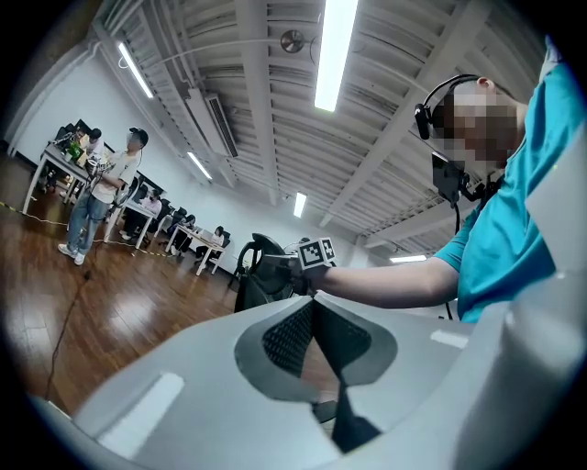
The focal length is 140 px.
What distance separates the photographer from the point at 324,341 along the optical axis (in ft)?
0.265

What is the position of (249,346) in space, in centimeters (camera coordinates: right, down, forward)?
(-2.1, 5.3, 5.0)

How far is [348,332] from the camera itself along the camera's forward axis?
0.213ft

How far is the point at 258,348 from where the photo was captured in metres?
0.049

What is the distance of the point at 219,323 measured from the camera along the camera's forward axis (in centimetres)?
6.2

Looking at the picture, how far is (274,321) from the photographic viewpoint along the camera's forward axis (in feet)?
0.217

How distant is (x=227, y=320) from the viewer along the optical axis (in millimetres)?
65

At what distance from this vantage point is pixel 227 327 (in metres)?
0.060

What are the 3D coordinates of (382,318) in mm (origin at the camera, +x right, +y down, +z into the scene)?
(47, 48, 61)

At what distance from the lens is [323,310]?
0.086 m

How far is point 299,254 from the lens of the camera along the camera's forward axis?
342 mm
